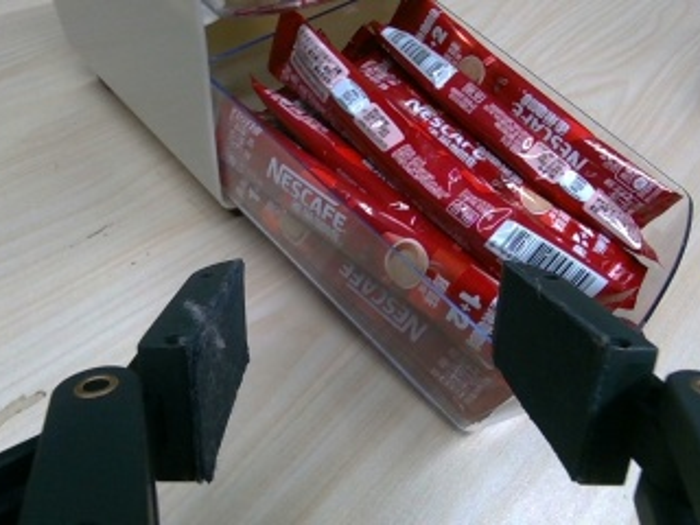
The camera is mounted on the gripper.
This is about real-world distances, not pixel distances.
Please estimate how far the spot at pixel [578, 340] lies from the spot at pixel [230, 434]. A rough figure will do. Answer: 14 centimetres
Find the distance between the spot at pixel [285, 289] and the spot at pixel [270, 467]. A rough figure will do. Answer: 8 centimetres
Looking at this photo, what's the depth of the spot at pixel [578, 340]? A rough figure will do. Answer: 8 centimetres
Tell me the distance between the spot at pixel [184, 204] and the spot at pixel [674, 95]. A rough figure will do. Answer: 36 centimetres
